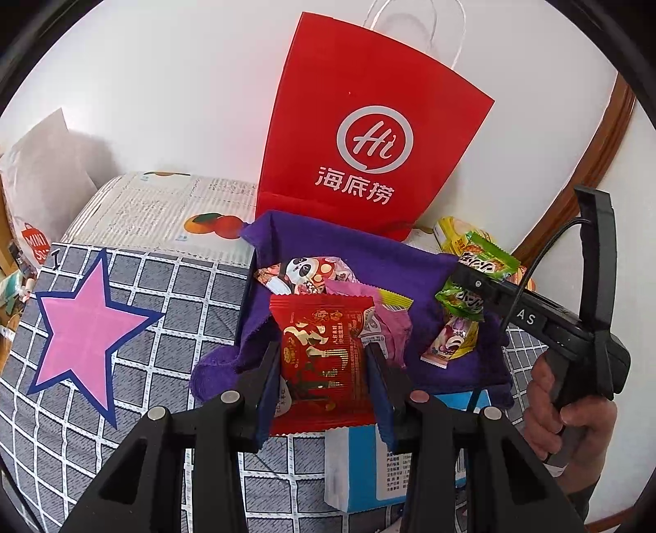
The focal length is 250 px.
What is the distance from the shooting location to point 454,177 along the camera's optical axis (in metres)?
0.396

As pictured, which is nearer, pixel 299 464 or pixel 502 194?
pixel 299 464

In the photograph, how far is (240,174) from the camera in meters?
0.366

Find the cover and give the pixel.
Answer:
(100, 421)

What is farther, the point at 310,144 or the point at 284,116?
the point at 310,144

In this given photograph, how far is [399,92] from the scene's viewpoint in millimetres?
185

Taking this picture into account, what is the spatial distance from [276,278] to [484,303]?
0.586 feet

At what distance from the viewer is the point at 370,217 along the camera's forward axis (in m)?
0.320

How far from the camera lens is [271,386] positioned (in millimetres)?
87

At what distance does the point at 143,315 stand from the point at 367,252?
27.2cm

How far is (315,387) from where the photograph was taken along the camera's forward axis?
0.103 meters

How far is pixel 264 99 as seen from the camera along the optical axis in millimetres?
276

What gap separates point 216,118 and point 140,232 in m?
0.196

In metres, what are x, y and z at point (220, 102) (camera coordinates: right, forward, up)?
(-0.147, 0.268, 0.261)

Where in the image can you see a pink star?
(86, 328)

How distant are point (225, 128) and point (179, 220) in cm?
15.5

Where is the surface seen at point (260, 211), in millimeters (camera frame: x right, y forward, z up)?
(-81, 309, 94)

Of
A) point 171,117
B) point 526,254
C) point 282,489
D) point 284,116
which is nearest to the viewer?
point 282,489

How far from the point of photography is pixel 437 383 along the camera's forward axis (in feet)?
0.817
